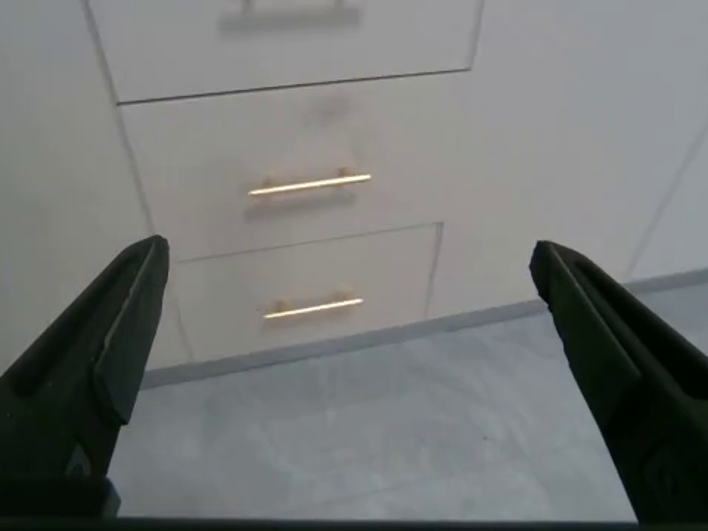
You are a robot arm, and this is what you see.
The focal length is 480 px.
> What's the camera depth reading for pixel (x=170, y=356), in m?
~0.760m
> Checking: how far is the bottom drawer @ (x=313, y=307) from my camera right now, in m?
~0.784m
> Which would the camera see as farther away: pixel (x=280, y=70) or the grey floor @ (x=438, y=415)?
The grey floor @ (x=438, y=415)
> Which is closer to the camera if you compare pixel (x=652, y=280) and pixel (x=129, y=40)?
Pixel (x=129, y=40)
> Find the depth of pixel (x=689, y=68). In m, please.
~0.706m
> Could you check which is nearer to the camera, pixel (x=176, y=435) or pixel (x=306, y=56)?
Pixel (x=306, y=56)
